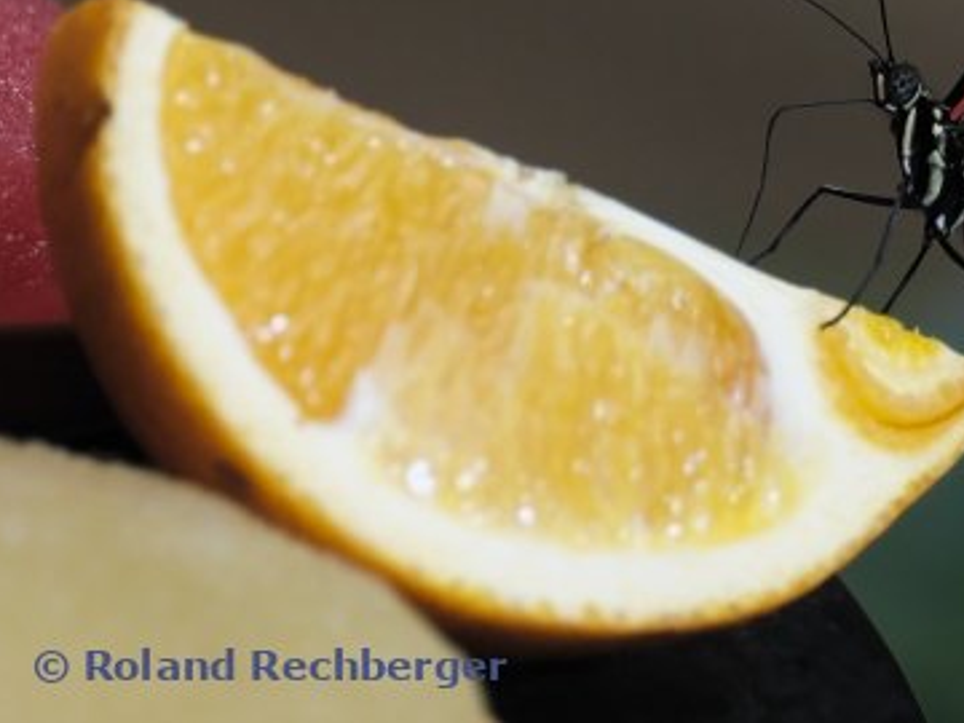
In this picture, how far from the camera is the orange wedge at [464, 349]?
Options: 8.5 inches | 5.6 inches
8.5 inches
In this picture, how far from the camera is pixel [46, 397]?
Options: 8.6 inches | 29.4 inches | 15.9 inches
8.6 inches
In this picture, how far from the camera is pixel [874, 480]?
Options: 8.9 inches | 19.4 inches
8.9 inches
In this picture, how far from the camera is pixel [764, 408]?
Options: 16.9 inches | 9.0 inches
9.0 inches
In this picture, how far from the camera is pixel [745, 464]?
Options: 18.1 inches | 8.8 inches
8.8 inches
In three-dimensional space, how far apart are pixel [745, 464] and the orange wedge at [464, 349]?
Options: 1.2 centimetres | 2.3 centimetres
2.3 centimetres
